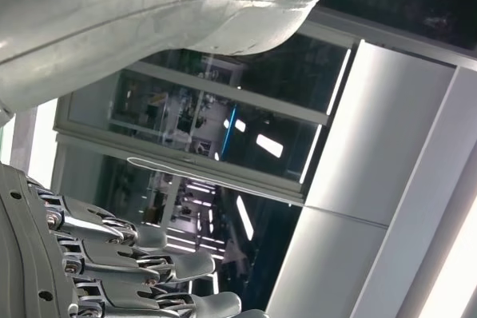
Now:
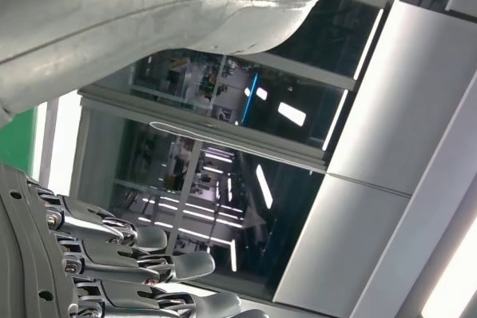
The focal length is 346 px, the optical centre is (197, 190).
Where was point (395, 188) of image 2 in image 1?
[372, 220]
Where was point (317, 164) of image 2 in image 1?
[295, 197]
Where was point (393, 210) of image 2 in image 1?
[371, 241]
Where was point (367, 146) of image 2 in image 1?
[343, 179]
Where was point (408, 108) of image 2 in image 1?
[380, 141]
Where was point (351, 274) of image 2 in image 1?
[334, 307]
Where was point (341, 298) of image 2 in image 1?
out of view
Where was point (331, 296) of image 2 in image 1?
out of view
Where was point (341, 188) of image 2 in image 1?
[319, 220]
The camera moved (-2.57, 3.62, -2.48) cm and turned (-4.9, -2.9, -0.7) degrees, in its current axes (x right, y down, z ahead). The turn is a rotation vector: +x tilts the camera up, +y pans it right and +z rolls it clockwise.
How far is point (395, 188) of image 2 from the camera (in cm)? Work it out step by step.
In image 1: (372, 220)
Lens distortion: small
With the camera's turn undone = (372, 220) rotated by (4.9, 2.9, 0.7) degrees = (394, 193)
Parallax in y = 193 − 188 = 5 px, too small to triangulate
Depth ≈ 255.9 cm
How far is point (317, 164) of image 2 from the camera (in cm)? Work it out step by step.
In image 1: (295, 197)
Lens distortion: small
With the camera's turn undone = (295, 197) rotated by (4.9, 2.9, 0.7) degrees = (315, 169)
Parallax in y = 169 − 164 = 5 px, too small to triangulate
Depth ≈ 262.2 cm
